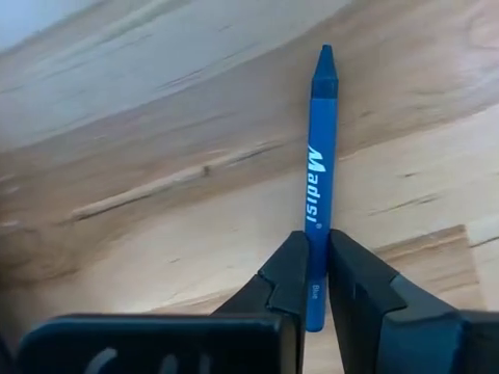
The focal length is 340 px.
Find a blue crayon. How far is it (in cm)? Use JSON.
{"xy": [322, 138], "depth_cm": 9.7}
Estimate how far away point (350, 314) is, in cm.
7.6
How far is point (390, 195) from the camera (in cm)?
10.5
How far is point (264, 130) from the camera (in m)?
0.104
